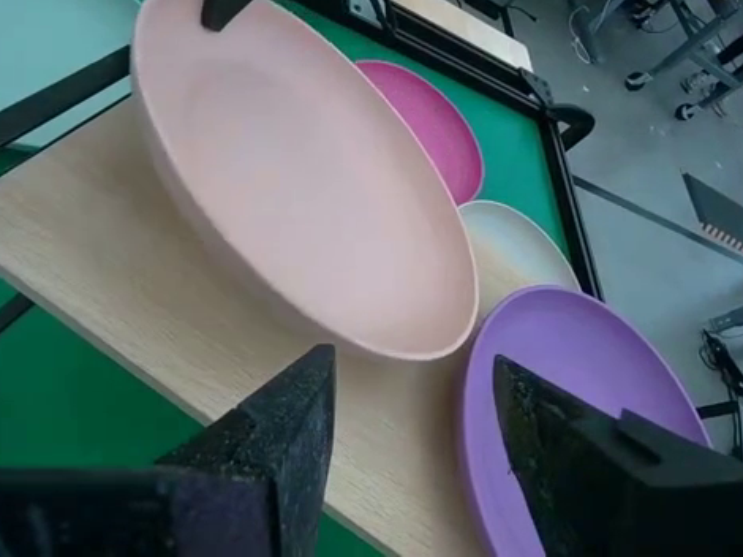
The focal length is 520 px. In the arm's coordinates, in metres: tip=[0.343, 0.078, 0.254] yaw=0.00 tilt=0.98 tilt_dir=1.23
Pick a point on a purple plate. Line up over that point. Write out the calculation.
Purple plate: pixel (550, 326)
Going straight down, the gripper lands at: (248, 461)
Gap right in the picture ≈ 0.173 m
Gap up in the picture ≈ 0.092 m
Picture right, in the arm's axes = (cos(yaw), sin(yaw)) = (cos(0.00), sin(0.00)) = (1.000, 0.000)
Picture up, in the arm's axes = (-sin(yaw), cos(yaw)) = (0.000, 1.000)
Move = gap right * picture right + gap up * picture up = 0.173 * (1.000, 0.000) + 0.092 * (0.000, 1.000) = (0.173, 0.092) m
Goal = tip + move = (0.343, 0.078) + (0.173, 0.092) = (0.516, 0.170) m
Distance to move = sqrt(0.173^2 + 0.092^2) = 0.196 m
Lined up before moving (within 0.02 m)? 0.196 >= 0.02, so no
